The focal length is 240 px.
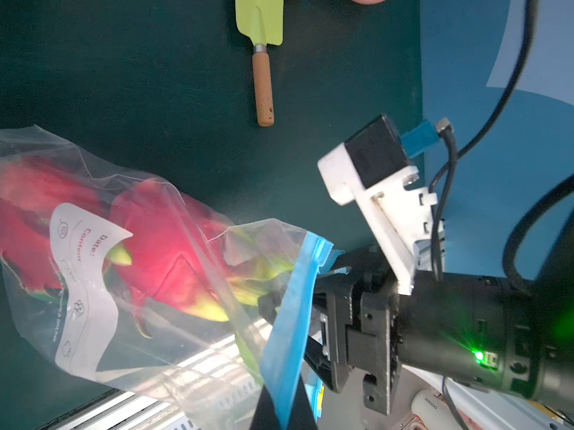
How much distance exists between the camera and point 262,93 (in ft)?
1.067

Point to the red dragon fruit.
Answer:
(164, 253)

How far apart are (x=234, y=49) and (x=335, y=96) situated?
16.8cm

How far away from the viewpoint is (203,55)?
307 millimetres

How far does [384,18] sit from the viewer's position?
42.1 cm

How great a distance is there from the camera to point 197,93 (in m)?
0.311

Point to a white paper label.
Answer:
(90, 260)

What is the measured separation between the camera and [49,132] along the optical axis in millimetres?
253

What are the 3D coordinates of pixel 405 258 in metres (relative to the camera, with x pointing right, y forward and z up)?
(0.069, 0.142, -0.025)

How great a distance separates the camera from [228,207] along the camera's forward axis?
1.156 feet

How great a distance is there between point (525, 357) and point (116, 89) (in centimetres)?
40.4

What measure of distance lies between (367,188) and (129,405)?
42.9cm

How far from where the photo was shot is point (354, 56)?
40.6cm

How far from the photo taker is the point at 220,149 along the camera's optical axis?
33.5 cm

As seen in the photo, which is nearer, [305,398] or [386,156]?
[305,398]

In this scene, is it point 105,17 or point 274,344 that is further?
point 105,17

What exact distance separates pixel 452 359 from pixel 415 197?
0.093 metres

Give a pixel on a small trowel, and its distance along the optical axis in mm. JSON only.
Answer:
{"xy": [260, 56], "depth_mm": 320}

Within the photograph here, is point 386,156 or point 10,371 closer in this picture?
point 386,156

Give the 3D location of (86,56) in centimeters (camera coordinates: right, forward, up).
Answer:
(-21.0, 25.8, 15.6)
